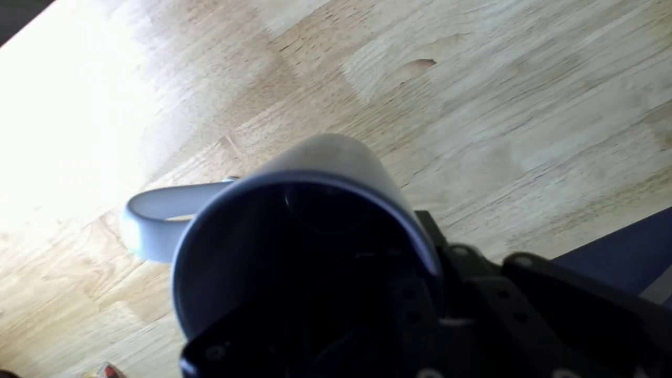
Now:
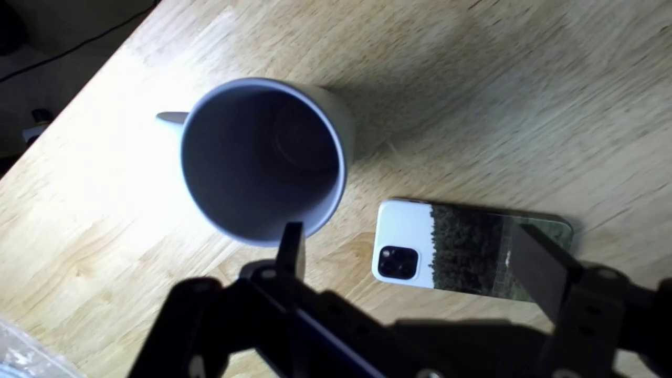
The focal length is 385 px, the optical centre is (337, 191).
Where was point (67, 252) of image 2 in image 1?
out of view
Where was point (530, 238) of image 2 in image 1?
on the gripper
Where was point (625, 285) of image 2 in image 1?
on the gripper
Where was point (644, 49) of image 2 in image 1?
[392, 94]
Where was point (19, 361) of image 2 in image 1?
out of view
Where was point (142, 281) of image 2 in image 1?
[34, 225]
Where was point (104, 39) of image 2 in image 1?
out of view
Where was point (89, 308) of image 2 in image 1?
out of view
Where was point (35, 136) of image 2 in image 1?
out of view
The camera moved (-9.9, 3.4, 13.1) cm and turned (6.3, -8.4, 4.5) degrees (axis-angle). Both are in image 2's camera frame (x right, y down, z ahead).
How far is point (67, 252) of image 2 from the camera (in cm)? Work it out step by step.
Match in image 1: out of view, so can't triangulate
Estimated depth: about 37.9 cm
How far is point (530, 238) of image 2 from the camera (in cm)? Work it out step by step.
Match in image 1: it moves with the camera, so can't triangulate
Estimated depth: about 14.4 cm
